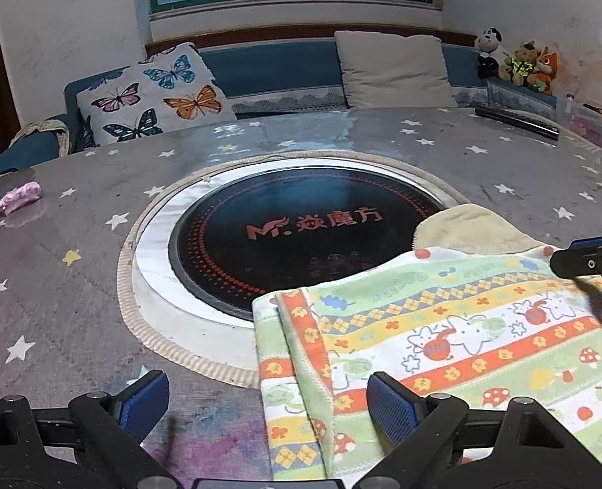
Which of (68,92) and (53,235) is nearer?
(53,235)

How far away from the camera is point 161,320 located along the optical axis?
218mm

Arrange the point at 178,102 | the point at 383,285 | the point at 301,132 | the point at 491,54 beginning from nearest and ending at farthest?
the point at 383,285 < the point at 301,132 < the point at 178,102 < the point at 491,54

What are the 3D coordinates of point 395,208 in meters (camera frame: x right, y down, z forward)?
(0.084, -0.033, 0.330)

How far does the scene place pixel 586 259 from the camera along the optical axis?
188mm

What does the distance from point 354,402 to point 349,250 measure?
0.470ft

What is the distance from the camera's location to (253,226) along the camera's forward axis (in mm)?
311

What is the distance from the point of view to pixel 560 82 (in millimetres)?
1542

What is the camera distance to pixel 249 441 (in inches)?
5.88

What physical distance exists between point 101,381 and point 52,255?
169 millimetres

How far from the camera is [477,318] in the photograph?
0.593 ft

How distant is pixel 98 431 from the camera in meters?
0.069

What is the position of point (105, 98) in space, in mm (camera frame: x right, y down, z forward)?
(-820, -653, 1402)

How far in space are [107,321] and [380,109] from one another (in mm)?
544

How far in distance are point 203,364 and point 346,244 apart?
0.144m

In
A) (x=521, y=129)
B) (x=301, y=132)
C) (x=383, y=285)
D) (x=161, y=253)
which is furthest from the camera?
(x=521, y=129)

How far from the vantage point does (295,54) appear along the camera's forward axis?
1715mm

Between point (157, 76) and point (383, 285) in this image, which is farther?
point (157, 76)

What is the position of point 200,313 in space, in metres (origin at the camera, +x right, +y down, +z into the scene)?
(-0.061, 0.042, 0.225)

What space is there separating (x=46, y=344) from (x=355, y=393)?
19.0 cm

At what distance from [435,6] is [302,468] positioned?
10.222ft

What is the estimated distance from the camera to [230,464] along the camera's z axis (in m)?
0.139
